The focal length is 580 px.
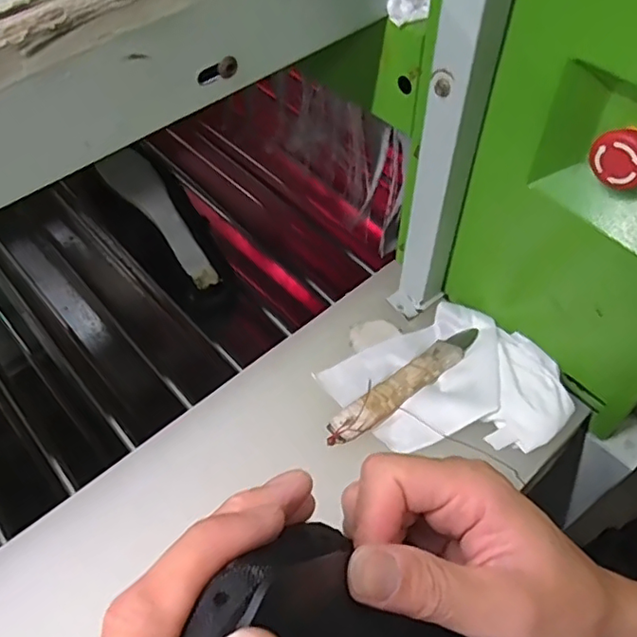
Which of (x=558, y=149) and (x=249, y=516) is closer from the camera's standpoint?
(x=249, y=516)

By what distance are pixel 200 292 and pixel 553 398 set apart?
0.355 metres

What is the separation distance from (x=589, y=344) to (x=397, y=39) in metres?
0.281

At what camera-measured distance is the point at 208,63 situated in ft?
1.128

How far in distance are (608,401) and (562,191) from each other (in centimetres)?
19.2

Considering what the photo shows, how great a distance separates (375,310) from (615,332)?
8.25 inches

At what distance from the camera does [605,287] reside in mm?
420

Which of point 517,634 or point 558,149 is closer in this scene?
point 517,634

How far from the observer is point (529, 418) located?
0.471 meters

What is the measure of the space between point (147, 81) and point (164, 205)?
0.320 metres

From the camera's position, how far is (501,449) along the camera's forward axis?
0.468 m

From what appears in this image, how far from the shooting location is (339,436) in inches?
18.82

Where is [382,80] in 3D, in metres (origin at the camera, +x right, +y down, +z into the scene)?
(0.051, -0.190, 0.460)

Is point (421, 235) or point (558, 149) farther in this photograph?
point (421, 235)

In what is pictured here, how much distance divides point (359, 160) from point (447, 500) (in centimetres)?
41.4

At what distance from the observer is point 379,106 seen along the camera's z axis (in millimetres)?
478

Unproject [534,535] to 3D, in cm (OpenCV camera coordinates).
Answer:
(9.0, 9.0, 24.0)

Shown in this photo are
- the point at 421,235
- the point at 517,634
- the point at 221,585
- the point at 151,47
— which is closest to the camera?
the point at 221,585

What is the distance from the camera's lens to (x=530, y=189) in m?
0.419

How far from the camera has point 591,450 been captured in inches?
20.93

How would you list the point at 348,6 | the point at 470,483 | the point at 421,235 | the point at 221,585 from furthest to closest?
the point at 421,235
the point at 348,6
the point at 470,483
the point at 221,585

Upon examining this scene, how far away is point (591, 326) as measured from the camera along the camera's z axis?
453 millimetres

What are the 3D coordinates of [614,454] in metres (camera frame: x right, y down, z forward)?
(0.263, 0.121, 0.513)
